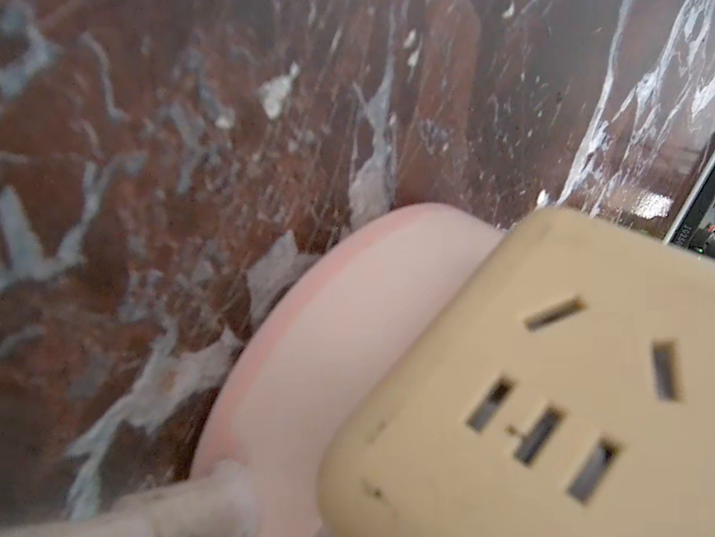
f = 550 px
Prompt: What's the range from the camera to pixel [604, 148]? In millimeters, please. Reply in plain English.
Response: The camera sees pixel [604, 148] at a depth of 211 mm.

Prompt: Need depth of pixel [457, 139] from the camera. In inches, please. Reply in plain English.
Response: Measured from the camera, pixel [457, 139] is 5.1 in away.

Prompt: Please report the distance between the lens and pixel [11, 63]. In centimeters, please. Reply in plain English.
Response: Measured from the camera, pixel [11, 63] is 5.8 cm away.

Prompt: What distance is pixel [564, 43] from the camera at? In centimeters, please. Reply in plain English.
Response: Pixel [564, 43] lies at roughly 15.5 cm from the camera.

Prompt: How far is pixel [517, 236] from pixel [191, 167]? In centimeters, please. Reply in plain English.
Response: Straight-line distance, pixel [517, 236] to pixel [191, 167]: 5.1 cm.

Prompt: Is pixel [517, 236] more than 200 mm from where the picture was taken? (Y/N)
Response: N

